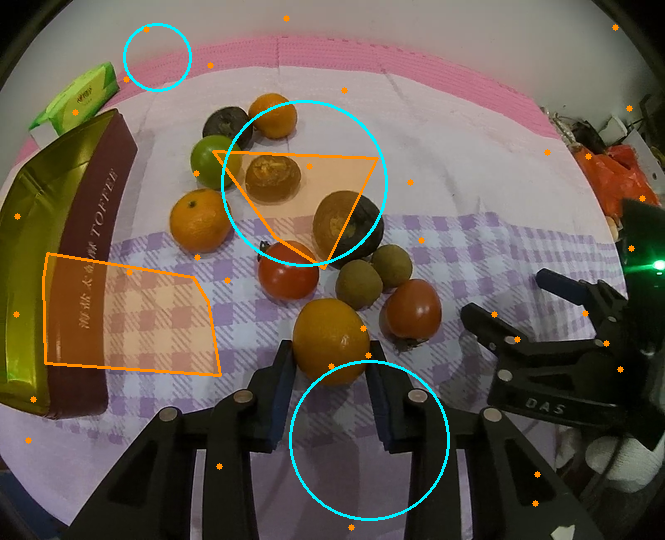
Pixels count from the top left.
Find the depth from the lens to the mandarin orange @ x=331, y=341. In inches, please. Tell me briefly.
4.0 inches.
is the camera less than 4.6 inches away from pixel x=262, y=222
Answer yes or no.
no
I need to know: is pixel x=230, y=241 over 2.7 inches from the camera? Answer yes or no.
yes
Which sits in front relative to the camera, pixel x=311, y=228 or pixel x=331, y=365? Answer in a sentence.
The closer one is pixel x=331, y=365.
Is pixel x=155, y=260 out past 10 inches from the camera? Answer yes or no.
no
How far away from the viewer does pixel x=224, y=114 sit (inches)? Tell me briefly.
Maybe 6.0 inches.
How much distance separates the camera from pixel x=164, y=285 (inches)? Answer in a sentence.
The camera is 5.2 inches from pixel x=164, y=285.
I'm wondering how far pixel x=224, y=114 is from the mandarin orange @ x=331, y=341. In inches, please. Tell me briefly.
About 7.0 inches, straight-line.
